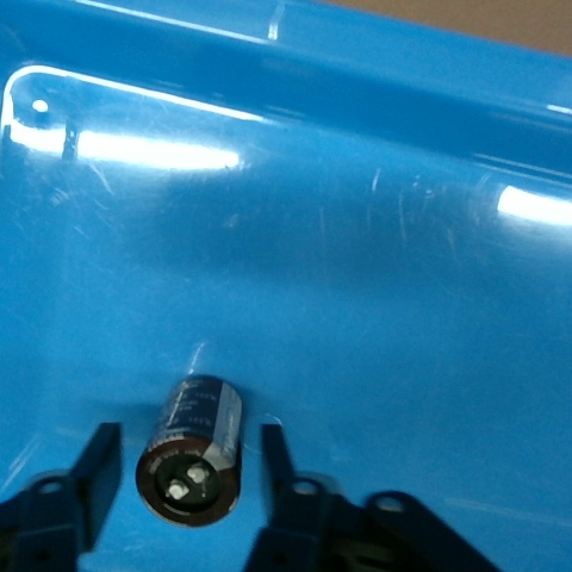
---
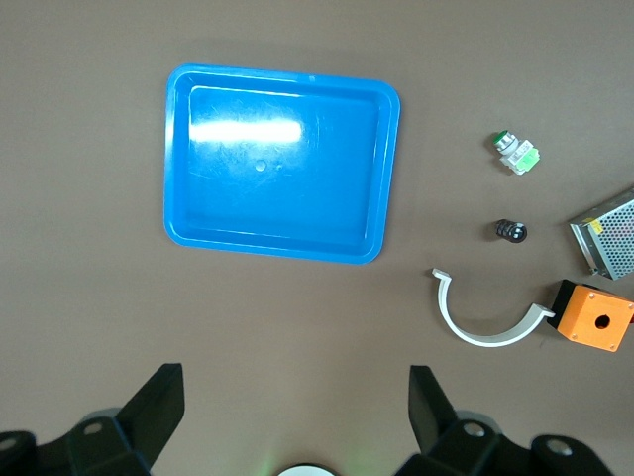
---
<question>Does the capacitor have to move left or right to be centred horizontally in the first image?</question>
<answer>Right</answer>
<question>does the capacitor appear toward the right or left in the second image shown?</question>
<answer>Right</answer>
